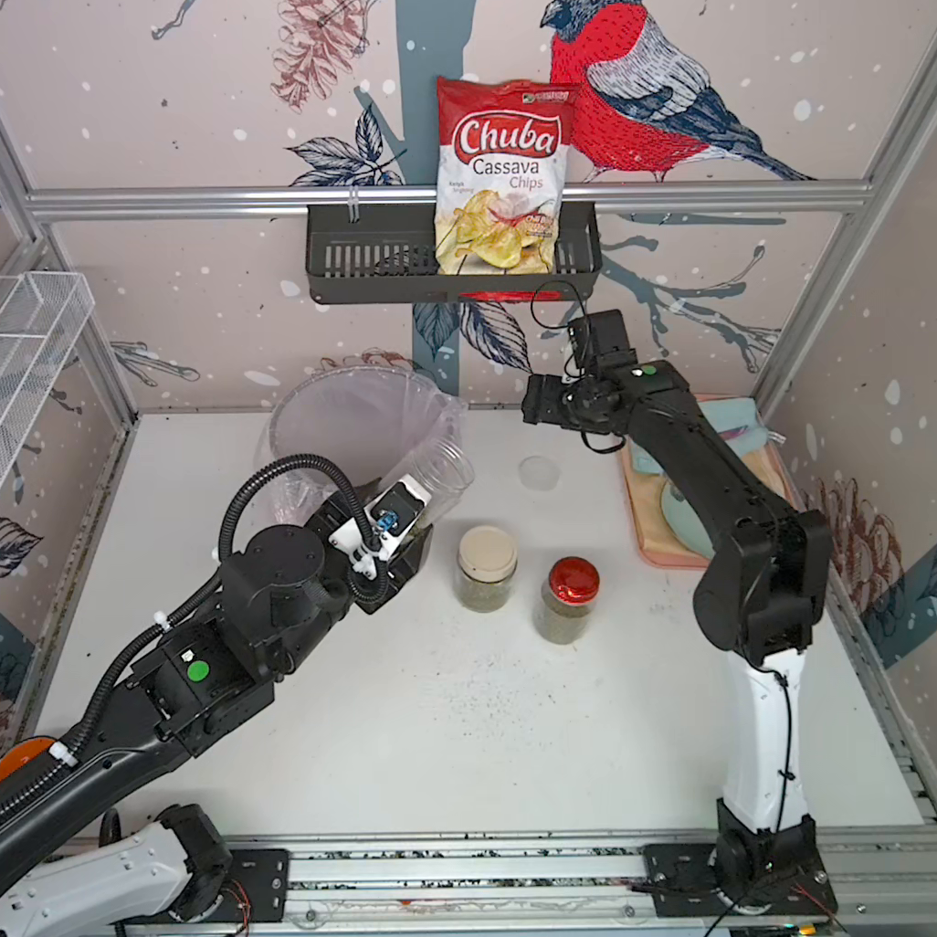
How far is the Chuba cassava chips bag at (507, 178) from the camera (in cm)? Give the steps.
Real span ~ 24.8 cm
Edge pixels: (507, 79), (507, 276)
Apparent span = 276 - 79 = 197 px
Focal length ~ 660 px
Depth = focal length * real span / apparent span = 660 * 24.8 / 197 = 83.1 cm
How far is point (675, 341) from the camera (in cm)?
118.6
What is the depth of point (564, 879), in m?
0.76
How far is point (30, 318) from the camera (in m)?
0.93
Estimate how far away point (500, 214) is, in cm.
89.5
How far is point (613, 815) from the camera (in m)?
0.81
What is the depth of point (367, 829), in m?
0.80
